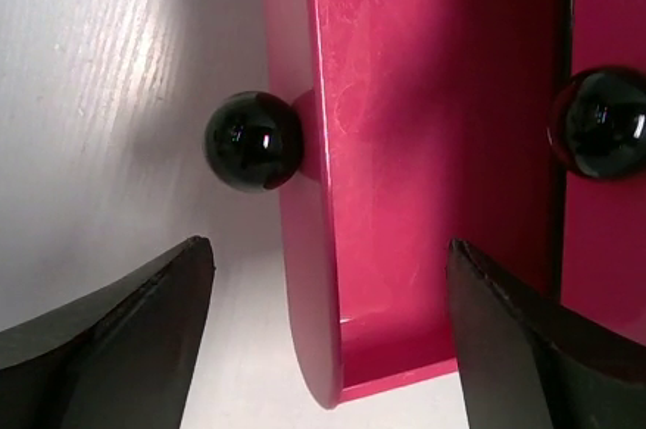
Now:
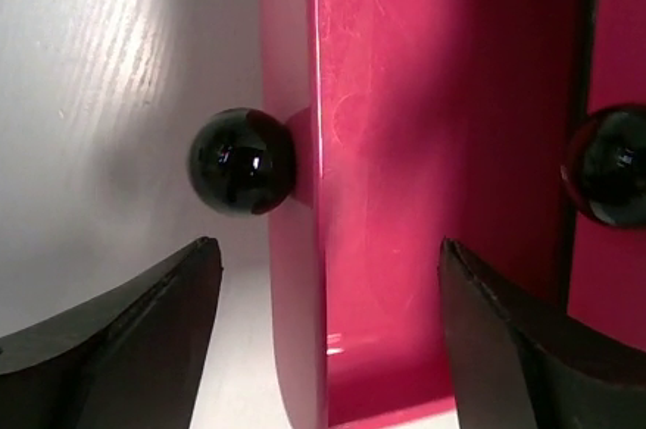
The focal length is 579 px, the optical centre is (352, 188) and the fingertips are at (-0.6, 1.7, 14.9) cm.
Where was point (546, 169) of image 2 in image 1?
[534, 155]
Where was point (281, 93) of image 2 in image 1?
[286, 79]
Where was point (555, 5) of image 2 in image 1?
out of view
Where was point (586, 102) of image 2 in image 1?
[568, 72]
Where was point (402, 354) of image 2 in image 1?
[409, 323]
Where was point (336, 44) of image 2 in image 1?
[335, 32]
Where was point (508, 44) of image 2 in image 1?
[497, 25]
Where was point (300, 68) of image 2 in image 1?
[304, 55]
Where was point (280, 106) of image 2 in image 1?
[286, 90]
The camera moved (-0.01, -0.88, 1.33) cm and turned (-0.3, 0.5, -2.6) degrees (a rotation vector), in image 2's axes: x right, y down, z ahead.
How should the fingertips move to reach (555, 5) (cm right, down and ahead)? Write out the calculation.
Same point in image 1: out of view, so can't triangulate
Estimated depth ≈ 20.4 cm
Right of the camera = (x − centre x) × depth ÷ focal length = (555 − 352) × 20.4 ÷ 579 = 7.2 cm
Down from the camera = (y − centre y) × depth ÷ focal length = (5 − 188) × 20.4 ÷ 579 = -6.4 cm
From the fingertips = (right, down, depth) − fingertips = (7.2, -6.4, 20.4) − (-0.6, 1.7, 14.9) = (7.8, -8.1, 5.5) cm
Would closing now pinch that exact spot? no
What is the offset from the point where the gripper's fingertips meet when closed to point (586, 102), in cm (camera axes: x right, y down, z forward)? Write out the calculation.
Same point in image 1: (568, 72)
Lens distortion: small
With the camera's turn undone = (568, 72) rotated by (0.3, -0.5, 2.6) degrees = (568, 79)
Shift in y = 79 − 102 = -23 px
Pixels from centre = 79 − 188 = -109 px
Depth = (focal length × move down − pixels from centre × move ahead) ÷ shift = (579 × (-0.88) − (-109) × 1.33) ÷ (-23) = (-509.52 − (-144.97)) ÷ (-23) = -364.55 ÷ (-23) = 15.8 cm
Right of the camera = (x − centre x) × depth ÷ focal length = (586 − 352) × 15.8 ÷ 579 = 6.4 cm
Down from the camera = (y − centre y) × depth ÷ focal length = (102 − 188) × 15.8 ÷ 579 = -2.3 cm
From the fingertips = (right, down, depth) − fingertips = (6.4, -2.3, 15.8) − (-0.6, 1.7, 14.9) = (7.0, -4.0, 0.9) cm
Would closing now pinch that exact spot? no
